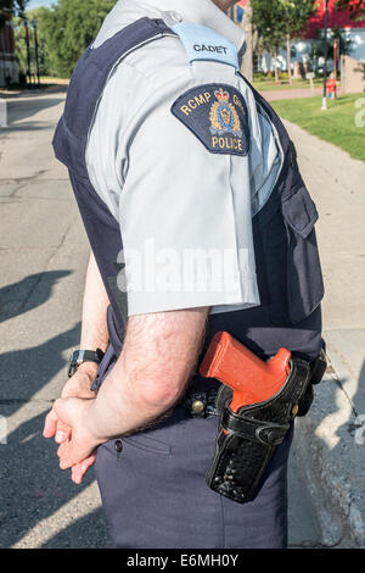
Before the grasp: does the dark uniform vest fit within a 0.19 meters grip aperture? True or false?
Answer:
false
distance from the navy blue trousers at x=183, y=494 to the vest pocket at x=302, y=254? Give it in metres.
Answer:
0.36 meters
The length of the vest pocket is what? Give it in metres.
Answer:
0.18 meters
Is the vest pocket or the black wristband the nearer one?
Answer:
the vest pocket
